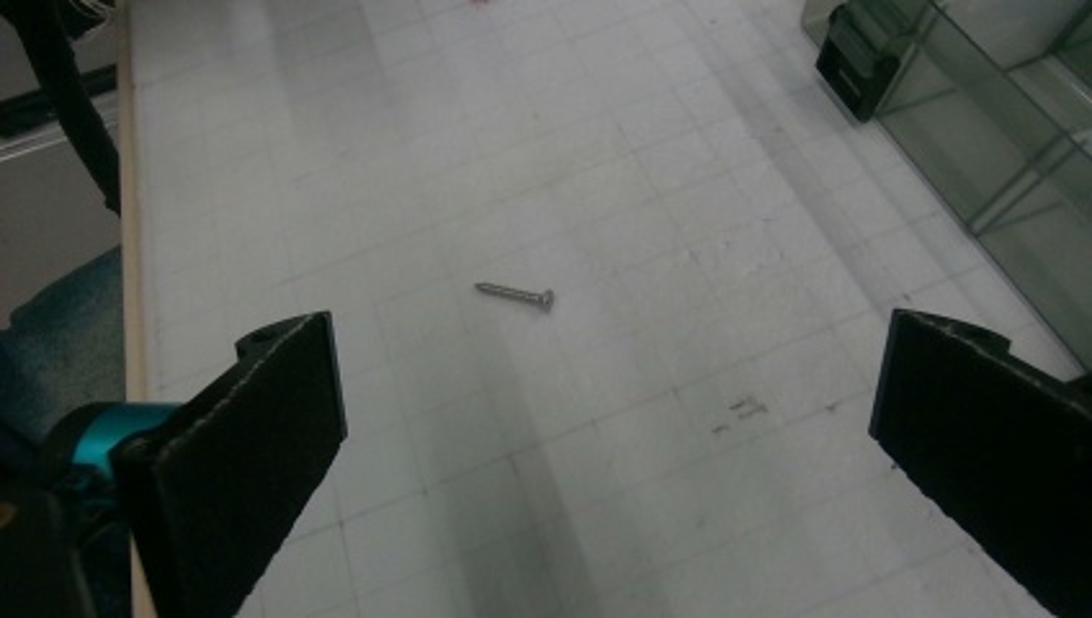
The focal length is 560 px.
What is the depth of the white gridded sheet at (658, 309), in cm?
16.9
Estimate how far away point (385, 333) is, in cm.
17.0
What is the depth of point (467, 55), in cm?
21.6
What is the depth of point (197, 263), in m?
0.189
